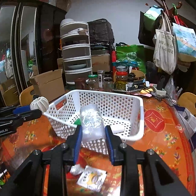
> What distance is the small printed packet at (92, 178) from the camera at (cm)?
Approximately 17.1 centimeters
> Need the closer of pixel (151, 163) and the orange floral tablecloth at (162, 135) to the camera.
Pixel (151, 163)
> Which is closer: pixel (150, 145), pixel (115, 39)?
Pixel (150, 145)
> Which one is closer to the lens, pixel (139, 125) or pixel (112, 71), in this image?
Pixel (139, 125)
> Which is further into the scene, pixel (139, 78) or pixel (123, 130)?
Pixel (139, 78)
